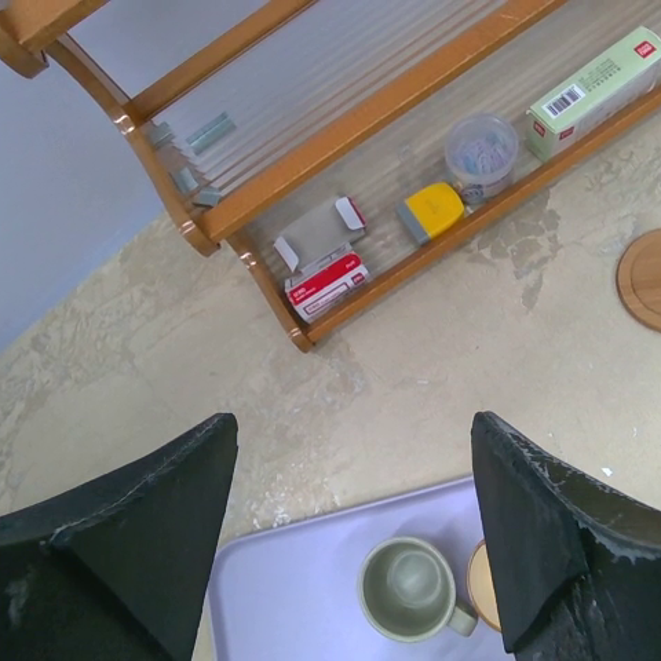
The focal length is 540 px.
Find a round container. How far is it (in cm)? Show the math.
Location: (481, 150)
Opposite edges: (471, 118), (497, 195)
Apparent size = √((497 - 471)² + (195 - 118)²) = 81 px
Real size ≈ 6.7 cm
Distance = focal length · real size / apparent size = 540 · 6.7 / 81 = 44.7 cm
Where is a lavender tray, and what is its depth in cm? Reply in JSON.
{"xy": [282, 592], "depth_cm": 42.6}
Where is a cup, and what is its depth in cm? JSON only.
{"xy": [408, 595], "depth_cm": 39.9}
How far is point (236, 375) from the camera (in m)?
0.491
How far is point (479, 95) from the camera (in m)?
0.513
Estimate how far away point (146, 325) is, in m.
0.526
